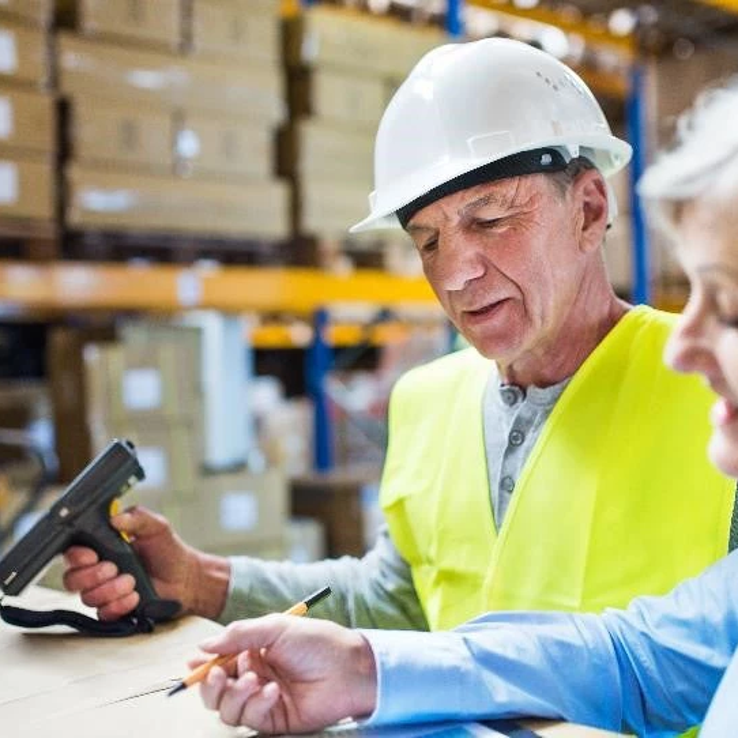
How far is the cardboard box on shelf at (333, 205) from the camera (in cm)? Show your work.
Edges: (298, 209), (368, 209)
Physical size ≈ 33.6 cm
Apparent size = 368 − 298 = 70 px
Focal length ≈ 1080 px
Distance from the camera = focal length × physical size / apparent size = 1080 × 33.6 / 70 = 518.4 cm
